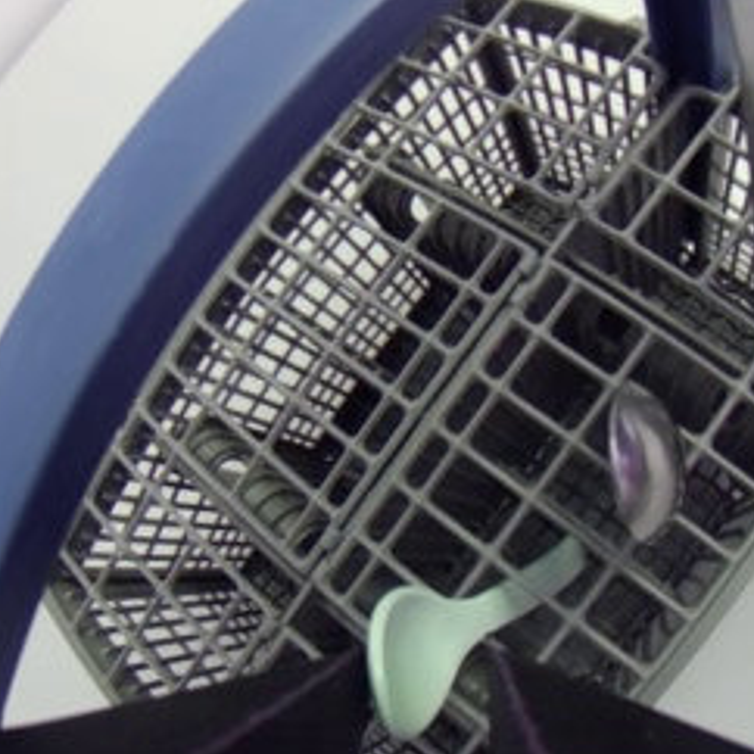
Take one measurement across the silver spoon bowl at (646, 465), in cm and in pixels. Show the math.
Actual size ≈ 2.7 cm
Edge pixels: (644, 391), (644, 540)
Size in the image = 540 − 391 = 149 px
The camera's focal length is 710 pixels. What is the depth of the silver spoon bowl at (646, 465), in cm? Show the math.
Distance from the camera = focal length × actual size ÷ size in the image = 710 × 2.7 ÷ 149 = 12.9 cm
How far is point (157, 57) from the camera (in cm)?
35.1
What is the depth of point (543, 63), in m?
0.156
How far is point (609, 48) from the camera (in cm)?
15.3
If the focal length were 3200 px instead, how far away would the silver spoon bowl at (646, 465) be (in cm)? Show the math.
Distance from the camera = focal length × actual size ÷ size in the image = 3200 × 2.7 ÷ 149 = 58.0 cm
